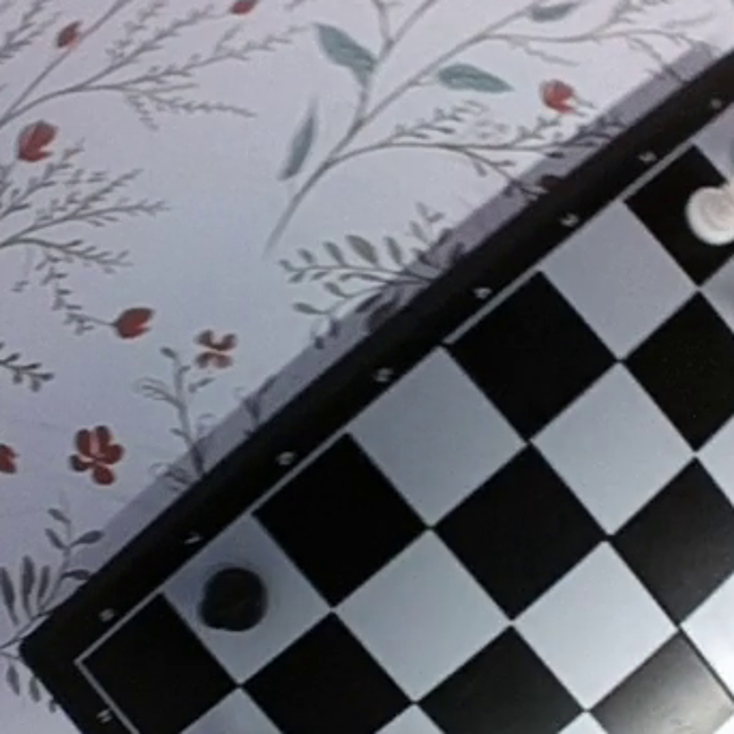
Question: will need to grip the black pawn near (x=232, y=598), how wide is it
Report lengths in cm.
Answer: 1.6 centimetres or so.

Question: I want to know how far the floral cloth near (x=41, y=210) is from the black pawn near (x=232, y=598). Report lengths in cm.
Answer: Estimated: 13.3 centimetres.

